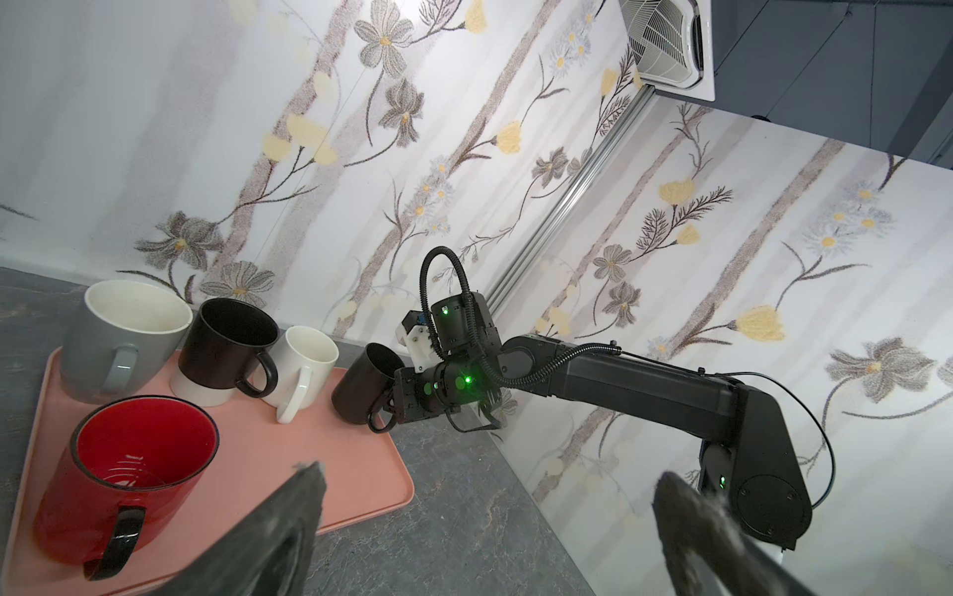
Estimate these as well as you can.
Checking alignment with the red mug: does the arm go left or right? Left
Gripper-frame vertical error to the handle at column 104, row 567? A rough figure will do. Down by 16 cm
how far do the fingers have to go forward to get to the handle at column 104, row 567
A rough figure will do. Approx. 6 cm
lateral offset of the handle at column 104, row 567 from the gripper fingers? A rough figure will do. Left by 25 cm
Robot, how far forward along the gripper's pointing direction is the pink tray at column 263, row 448 from your fingertips? A rough figure will do. Approx. 23 cm
Looking at the gripper, is the pink tray off to its left or its right? Left
